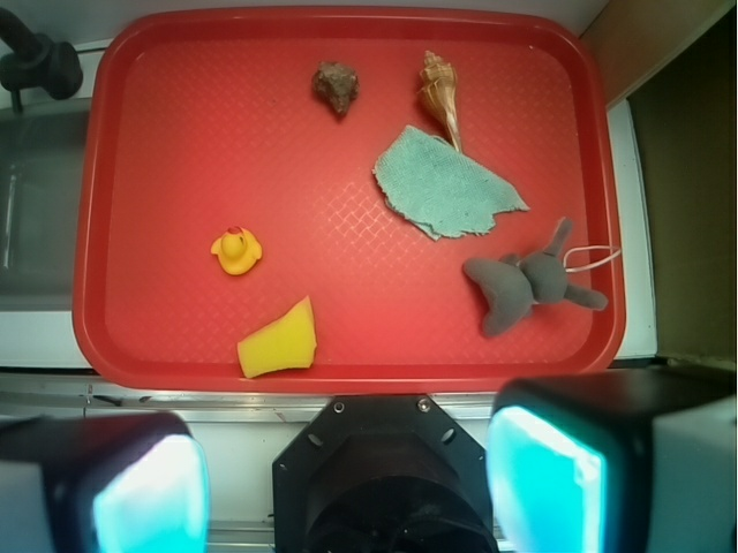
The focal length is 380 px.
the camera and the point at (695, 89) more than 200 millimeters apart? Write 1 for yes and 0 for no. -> 1
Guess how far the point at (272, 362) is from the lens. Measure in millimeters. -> The distance from the camera to the point at (272, 362) is 256 millimeters.
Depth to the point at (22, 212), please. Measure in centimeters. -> The estimated depth of the point at (22, 212) from the camera is 29.4 centimeters.
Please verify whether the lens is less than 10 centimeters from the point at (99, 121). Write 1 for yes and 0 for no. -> 0
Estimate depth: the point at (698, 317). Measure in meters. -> The point at (698, 317) lies at roughly 0.263 meters from the camera.
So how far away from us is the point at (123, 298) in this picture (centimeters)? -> The distance from the camera to the point at (123, 298) is 28.5 centimeters.
